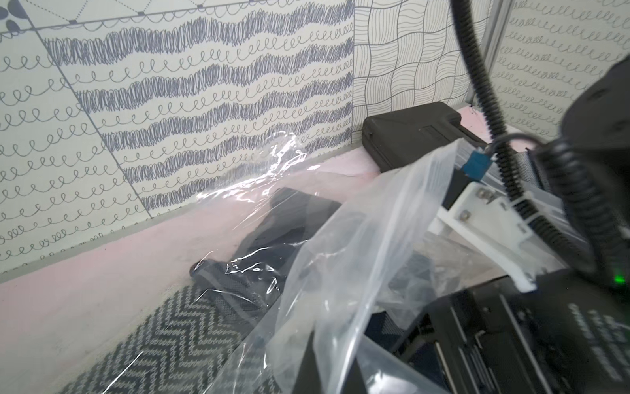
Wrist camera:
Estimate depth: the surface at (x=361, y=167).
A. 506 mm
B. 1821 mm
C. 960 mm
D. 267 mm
A
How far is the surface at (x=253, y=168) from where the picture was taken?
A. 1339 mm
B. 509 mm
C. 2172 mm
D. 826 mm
B
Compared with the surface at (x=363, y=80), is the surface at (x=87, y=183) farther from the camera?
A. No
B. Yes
A
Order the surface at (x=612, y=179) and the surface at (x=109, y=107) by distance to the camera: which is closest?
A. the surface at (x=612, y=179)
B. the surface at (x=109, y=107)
A
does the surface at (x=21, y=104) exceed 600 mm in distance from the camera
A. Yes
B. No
B
